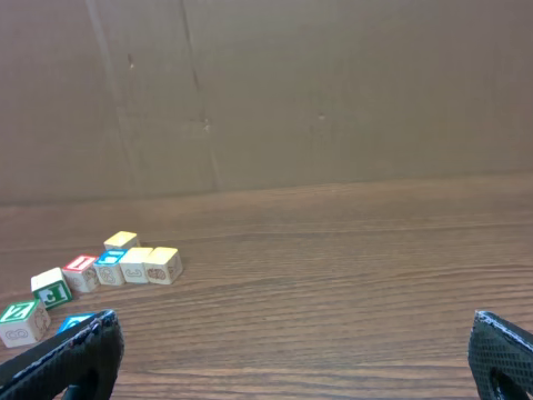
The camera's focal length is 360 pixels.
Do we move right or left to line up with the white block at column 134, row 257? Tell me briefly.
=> From what I can see, left.
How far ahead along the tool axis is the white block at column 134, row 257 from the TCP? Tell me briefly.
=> About 28.1 centimeters.
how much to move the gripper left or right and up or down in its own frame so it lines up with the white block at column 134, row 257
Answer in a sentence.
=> Move 18.7 centimeters left and 16.5 centimeters down.
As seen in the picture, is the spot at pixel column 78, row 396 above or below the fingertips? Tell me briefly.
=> The spot at pixel column 78, row 396 appears below the fingertips in the picture.
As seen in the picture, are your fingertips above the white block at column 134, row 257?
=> No.
